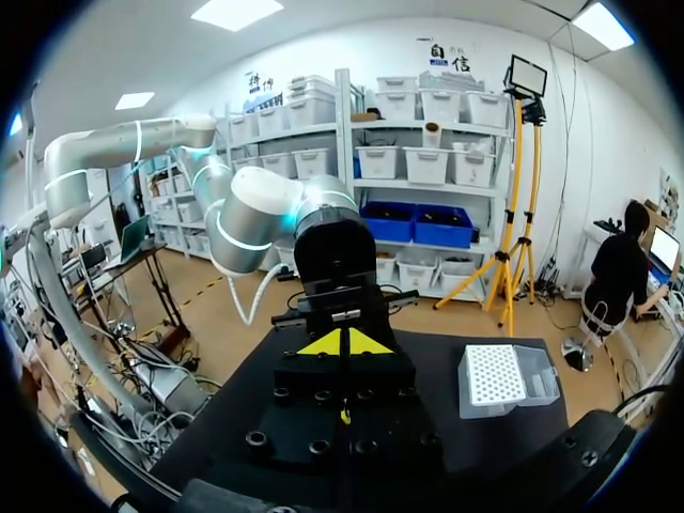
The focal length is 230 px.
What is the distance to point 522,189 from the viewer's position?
1496mm

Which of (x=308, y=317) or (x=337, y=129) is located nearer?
(x=308, y=317)

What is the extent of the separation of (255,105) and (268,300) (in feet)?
6.998

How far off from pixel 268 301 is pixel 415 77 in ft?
7.012

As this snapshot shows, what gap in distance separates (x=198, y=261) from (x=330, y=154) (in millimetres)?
2353

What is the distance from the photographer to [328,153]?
160.4cm

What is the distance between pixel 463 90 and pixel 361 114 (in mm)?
1010

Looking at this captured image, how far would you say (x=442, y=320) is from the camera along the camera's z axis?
1551mm

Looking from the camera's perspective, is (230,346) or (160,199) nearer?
(230,346)

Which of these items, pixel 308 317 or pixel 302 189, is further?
pixel 302 189

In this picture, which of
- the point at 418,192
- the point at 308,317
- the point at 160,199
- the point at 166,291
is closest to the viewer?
the point at 308,317

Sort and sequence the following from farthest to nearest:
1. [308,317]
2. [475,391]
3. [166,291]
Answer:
[166,291]
[475,391]
[308,317]

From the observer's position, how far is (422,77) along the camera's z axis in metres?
1.456

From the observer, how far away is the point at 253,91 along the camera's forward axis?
198.5 centimetres

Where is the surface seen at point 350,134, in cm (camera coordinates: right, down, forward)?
(2.4, -79.4, 141.2)

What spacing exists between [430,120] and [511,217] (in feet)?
2.703

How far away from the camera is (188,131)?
39.9 cm

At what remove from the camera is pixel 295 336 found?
48.9 cm

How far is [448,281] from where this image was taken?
1.609 meters

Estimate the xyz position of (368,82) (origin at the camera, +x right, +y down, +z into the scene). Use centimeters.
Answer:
(19.6, -150.9, 163.0)

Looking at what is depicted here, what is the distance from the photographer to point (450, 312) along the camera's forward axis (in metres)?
1.611

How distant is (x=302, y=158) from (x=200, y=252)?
2074mm

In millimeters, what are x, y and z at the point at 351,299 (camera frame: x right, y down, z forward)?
(4, 43, 193)
